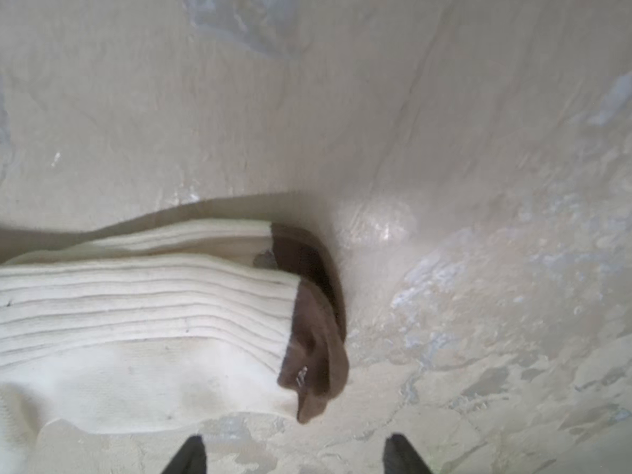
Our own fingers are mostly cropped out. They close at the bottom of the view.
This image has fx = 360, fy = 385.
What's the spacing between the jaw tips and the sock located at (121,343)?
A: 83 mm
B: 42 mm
A
